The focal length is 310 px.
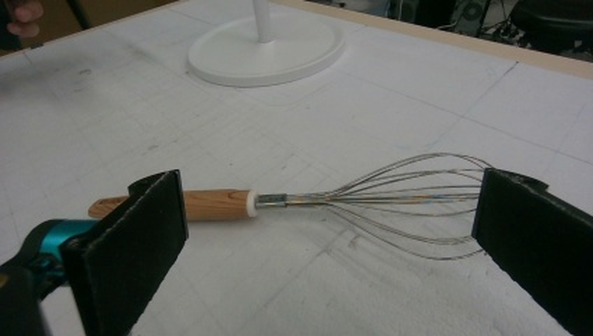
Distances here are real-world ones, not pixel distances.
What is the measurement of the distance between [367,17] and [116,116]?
14.53 inches

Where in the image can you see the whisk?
[294, 200]

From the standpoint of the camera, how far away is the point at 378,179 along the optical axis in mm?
212

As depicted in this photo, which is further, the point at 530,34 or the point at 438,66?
the point at 530,34

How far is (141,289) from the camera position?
2.70 inches

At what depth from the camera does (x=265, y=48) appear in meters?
0.380

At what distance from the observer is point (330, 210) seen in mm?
199

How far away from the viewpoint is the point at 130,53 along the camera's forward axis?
446 millimetres

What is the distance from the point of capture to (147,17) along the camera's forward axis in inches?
22.33

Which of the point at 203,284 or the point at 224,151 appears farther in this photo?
the point at 224,151

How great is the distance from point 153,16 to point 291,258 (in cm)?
58.9

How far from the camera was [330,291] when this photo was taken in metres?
0.158

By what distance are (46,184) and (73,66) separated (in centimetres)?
26.5

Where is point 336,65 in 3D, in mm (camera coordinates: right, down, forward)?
(47, -120, 355)

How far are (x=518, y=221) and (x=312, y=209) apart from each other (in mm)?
136

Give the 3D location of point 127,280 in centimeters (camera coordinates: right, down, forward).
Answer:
(-3.5, 2.4, 6.3)

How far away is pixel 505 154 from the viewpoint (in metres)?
0.218

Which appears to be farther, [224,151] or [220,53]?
[220,53]
